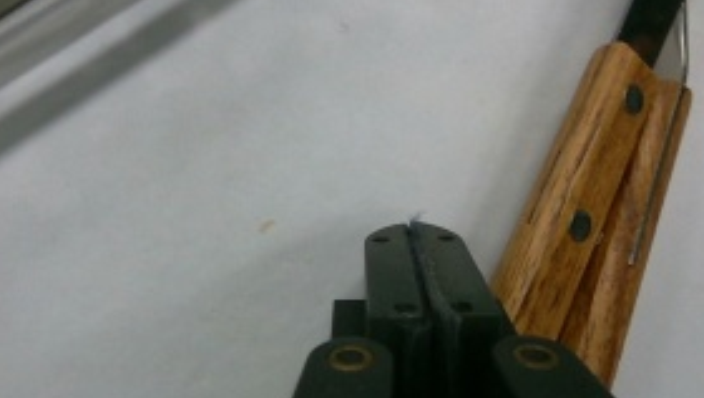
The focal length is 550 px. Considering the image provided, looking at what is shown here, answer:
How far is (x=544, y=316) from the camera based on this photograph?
95 millimetres

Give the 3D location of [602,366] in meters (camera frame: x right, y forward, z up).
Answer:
(0.043, 0.090, -0.029)

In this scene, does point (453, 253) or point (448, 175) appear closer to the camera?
point (453, 253)

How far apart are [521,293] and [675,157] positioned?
4.6cm

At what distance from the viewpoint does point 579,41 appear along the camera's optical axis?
0.418 ft

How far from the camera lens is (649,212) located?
0.11m

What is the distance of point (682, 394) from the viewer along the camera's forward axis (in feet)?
0.35

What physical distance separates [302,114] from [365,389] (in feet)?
0.24

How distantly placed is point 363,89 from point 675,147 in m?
0.07

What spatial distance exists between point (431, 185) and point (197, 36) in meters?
0.06

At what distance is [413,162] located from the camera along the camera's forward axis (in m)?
0.12

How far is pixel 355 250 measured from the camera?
0.11 meters

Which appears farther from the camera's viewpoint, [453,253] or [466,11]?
[466,11]

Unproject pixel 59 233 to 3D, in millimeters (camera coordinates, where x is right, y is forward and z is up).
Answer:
(-59, 111, -7)

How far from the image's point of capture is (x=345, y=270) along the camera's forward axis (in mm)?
111

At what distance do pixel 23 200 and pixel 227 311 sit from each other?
0.156 ft

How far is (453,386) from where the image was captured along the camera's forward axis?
2.77 inches

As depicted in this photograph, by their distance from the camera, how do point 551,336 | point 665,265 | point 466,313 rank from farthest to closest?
point 665,265, point 551,336, point 466,313

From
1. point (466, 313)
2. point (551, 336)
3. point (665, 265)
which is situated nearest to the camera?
point (466, 313)

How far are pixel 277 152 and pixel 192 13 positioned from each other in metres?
0.04

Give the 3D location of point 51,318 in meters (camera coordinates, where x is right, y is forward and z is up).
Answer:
(-0.059, 0.106, -0.023)

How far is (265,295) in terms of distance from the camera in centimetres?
10.9

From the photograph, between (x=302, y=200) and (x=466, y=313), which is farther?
(x=302, y=200)
